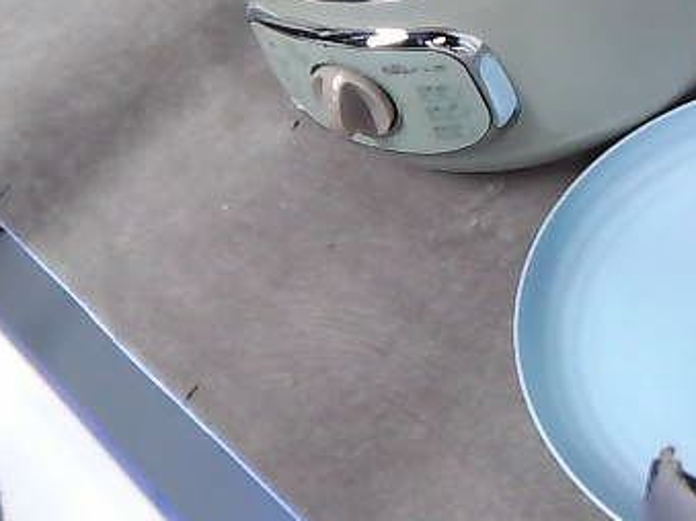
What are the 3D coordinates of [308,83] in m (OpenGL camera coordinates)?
(-0.017, 0.075, -0.394)

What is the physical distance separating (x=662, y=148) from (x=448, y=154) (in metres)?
0.09

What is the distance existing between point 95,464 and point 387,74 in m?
0.24

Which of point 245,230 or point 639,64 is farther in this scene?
point 245,230

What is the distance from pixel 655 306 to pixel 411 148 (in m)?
0.12

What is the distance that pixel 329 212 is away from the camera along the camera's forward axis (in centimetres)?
47.3

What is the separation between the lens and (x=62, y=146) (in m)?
0.58

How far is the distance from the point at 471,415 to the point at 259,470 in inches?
4.00

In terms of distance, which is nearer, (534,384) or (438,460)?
(534,384)

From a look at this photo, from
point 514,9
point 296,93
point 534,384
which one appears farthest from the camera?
point 296,93

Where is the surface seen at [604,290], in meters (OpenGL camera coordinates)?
(0.107, -0.013, -0.389)

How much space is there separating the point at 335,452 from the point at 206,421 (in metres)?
0.07

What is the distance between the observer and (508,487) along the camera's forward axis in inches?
14.58

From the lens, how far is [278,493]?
1.346 ft

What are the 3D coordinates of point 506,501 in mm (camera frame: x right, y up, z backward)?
(63, -97, -368)

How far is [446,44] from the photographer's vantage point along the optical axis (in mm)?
345

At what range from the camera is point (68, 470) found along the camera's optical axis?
45.9 cm

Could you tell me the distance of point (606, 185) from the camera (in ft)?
1.30

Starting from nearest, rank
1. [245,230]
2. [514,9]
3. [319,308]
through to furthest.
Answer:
[514,9]
[319,308]
[245,230]

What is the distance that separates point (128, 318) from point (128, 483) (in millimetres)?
94

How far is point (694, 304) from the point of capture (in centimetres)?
37.0

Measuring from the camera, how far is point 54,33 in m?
0.64
